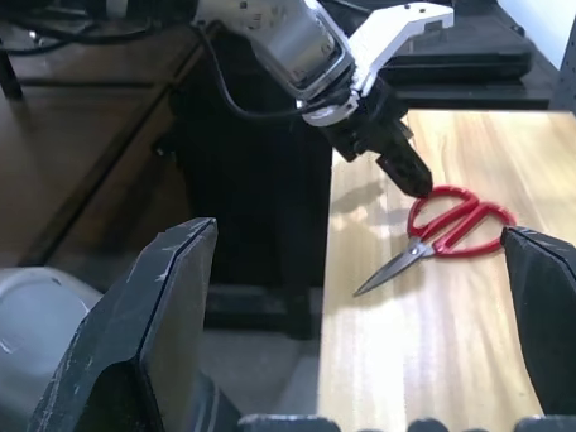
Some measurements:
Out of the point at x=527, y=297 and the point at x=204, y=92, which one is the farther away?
the point at x=204, y=92
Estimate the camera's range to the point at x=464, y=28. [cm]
103.1 cm
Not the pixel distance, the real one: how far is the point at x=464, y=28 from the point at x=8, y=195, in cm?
142.1 cm
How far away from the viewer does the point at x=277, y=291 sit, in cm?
111.4 cm
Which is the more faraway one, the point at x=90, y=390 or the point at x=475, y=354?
the point at x=475, y=354
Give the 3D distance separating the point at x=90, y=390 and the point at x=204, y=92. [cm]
83.9 cm
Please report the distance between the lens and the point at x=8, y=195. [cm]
161.9 cm
